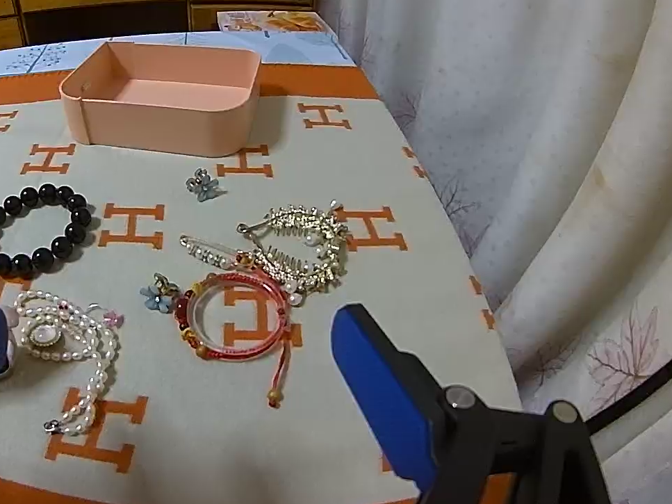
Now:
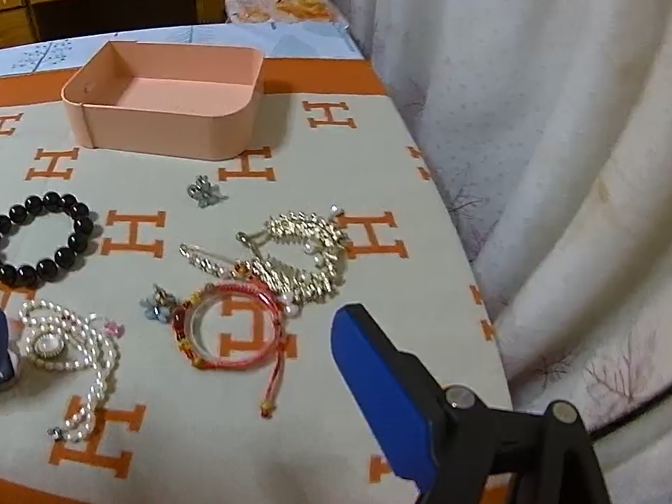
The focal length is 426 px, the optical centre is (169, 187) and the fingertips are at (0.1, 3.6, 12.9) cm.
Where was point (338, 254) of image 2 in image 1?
[340, 245]
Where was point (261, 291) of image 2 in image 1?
[264, 281]
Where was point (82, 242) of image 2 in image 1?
[79, 234]
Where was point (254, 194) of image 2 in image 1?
[252, 190]
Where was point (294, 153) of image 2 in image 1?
[291, 151]
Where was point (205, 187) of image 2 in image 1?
[204, 180]
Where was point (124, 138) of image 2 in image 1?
[121, 134]
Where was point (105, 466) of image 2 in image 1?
[106, 461]
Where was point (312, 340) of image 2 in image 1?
[316, 329]
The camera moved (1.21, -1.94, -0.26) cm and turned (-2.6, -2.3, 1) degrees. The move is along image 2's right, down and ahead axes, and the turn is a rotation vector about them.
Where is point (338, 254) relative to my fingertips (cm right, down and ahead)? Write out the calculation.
Match in image 1: (340, 245)
Lens distortion: small
Corrected for the turn = (340, 245) rotated by (2.6, 2.3, -1) degrees = (360, 223)
Disparity in y = 223 - 254 = -31 px
Pixels from centre = 223 - 187 = 36 px
Depth = (focal length * move down - pixels from centre * move ahead) / disparity = (426 * (-1.94) - 36 * (-0.26)) / (-31) = (-826.44 - (-9.36)) / (-31) = -817.08 / (-31) = 26.4 cm
Right of the camera ≈ 11.2 cm
Down from the camera ≈ 4.4 cm
Offset = (right, down, depth) - fingertips = (11.2, 4.4, 26.4) - (0.1, 3.6, 12.9) = (11.1, 0.8, 13.5) cm
Between the fingers? no
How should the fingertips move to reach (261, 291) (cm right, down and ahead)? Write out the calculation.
Match in image 1: (264, 281)
Lens distortion: small
Corrected for the turn = (264, 281) rotated by (2.6, 2.3, -1) degrees = (283, 260)
Disparity in y = 260 - 291 = -31 px
Pixels from centre = 260 - 187 = 73 px
Depth = (focal length * move down - pixels from centre * move ahead) / disparity = (426 * (-1.94) - 73 * (-0.26)) / (-31) = (-826.44 - (-18.98)) / (-31) = -807.46 / (-31) = 26.0 cm
Right of the camera ≈ 5.8 cm
Down from the camera ≈ 6.6 cm
Offset = (right, down, depth) - fingertips = (5.8, 6.6, 26.0) - (0.1, 3.6, 12.9) = (5.7, 3.0, 13.1) cm
Between the fingers? no
